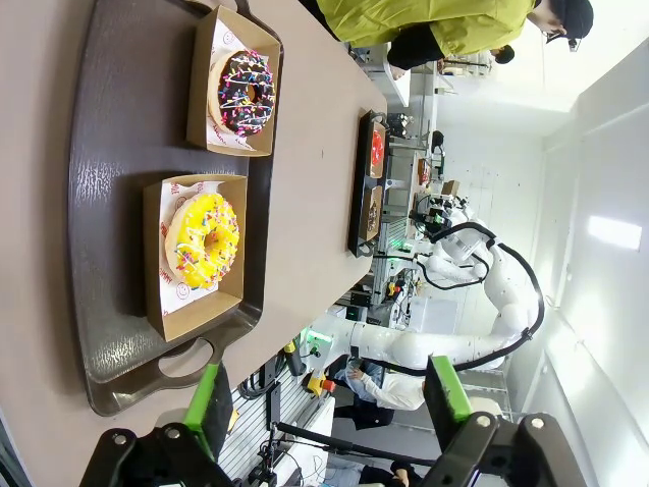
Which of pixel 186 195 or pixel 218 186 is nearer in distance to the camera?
pixel 186 195

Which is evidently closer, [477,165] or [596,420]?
[596,420]

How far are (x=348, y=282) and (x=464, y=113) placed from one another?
4.265m

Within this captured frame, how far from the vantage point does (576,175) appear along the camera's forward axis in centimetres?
388.6

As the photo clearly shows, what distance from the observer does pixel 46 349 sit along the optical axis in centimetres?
21.5

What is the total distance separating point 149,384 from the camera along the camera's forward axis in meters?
0.308

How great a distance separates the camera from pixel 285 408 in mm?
1087

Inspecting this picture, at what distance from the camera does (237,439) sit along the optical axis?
0.795 m

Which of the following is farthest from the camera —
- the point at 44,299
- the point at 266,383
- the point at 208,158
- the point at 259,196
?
the point at 266,383

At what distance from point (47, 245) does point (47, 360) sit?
0.090 metres

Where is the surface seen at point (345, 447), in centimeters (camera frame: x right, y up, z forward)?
(5.2, -49.5, 80.1)

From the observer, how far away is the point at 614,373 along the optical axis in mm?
2277

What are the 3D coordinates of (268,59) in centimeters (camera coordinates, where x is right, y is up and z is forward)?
(-6.7, 22.0, 40.0)

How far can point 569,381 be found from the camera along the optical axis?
305.0cm

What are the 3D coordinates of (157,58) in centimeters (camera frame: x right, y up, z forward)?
(-14.9, 16.5, 27.7)

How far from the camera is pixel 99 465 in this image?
7.0 centimetres

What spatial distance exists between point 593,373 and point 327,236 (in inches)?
131.33

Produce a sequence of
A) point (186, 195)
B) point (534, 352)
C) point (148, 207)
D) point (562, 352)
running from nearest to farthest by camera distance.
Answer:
point (148, 207)
point (186, 195)
point (562, 352)
point (534, 352)

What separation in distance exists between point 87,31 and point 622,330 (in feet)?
11.781

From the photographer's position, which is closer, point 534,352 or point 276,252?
point 276,252

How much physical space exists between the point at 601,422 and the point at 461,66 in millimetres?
4349

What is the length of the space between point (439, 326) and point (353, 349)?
6.020ft

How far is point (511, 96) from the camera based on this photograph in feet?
13.643
